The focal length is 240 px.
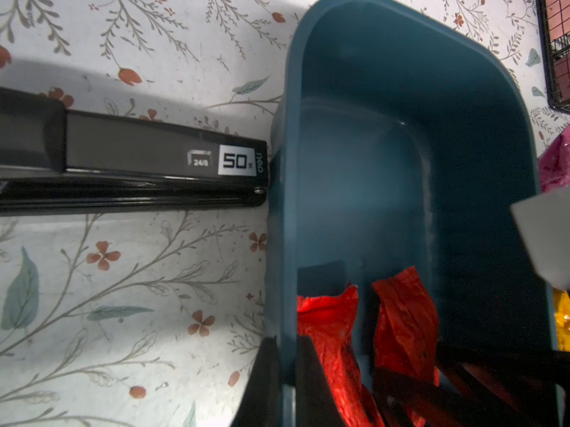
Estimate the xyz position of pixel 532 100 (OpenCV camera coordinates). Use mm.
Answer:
(273, -117, 267)

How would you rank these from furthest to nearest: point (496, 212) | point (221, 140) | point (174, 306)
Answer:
1. point (496, 212)
2. point (174, 306)
3. point (221, 140)

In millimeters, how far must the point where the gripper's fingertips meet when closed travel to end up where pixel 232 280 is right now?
60

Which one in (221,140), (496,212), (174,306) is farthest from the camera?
(496,212)

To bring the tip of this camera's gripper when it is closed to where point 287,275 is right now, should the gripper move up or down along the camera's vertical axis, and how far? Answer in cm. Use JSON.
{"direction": "up", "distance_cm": 3.1}

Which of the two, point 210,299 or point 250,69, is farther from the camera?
point 250,69

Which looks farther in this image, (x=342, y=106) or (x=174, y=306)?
(x=342, y=106)

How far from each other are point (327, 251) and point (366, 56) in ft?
0.373

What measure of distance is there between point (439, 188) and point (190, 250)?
0.626 ft

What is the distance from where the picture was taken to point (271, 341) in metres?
0.089

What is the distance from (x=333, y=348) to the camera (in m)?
0.121

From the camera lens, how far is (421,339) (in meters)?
0.146

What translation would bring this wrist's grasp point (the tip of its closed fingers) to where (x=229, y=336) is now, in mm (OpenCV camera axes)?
(-32, 18, 46)

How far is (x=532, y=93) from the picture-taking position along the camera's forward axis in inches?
10.55

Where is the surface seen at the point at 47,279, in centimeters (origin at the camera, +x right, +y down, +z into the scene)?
(-11.7, 3.0, 11.7)

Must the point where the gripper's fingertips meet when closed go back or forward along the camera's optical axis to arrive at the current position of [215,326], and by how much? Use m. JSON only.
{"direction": "forward", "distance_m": 0.044}

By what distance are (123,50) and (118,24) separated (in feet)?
0.050

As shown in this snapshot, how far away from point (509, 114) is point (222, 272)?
0.202 m

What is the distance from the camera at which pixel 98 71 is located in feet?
0.436

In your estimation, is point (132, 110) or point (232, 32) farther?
point (232, 32)

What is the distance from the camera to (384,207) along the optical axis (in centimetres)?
18.1

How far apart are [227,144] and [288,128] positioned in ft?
0.123

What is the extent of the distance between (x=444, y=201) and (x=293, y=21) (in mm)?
173

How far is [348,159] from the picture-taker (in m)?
0.174

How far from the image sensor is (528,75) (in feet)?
0.883

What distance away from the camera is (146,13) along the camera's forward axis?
0.144m

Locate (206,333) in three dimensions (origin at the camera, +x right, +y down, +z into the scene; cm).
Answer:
(-4.5, 6.5, 13.7)
